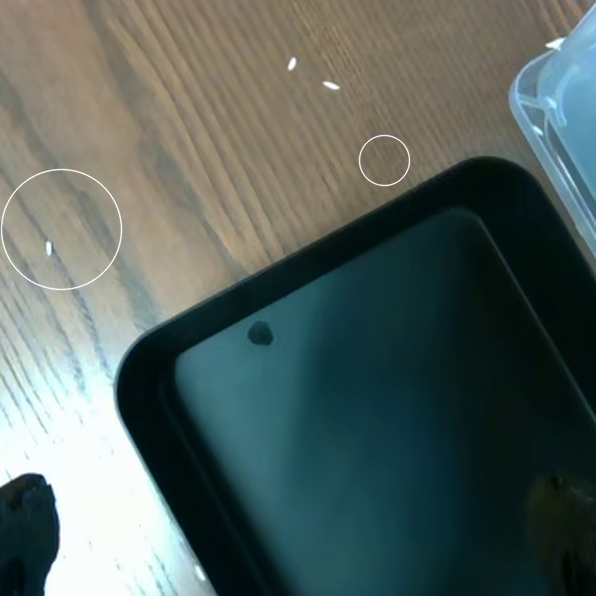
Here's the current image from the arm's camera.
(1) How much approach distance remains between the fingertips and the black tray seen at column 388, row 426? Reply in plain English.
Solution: The fingertips would come level with the black tray seen at column 388, row 426 after a forward move of 13.2 cm.
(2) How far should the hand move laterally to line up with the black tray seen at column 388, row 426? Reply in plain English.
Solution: Seen from the wrist camera, the black tray seen at column 388, row 426 is offset from the fingertips by 4.6 cm right.
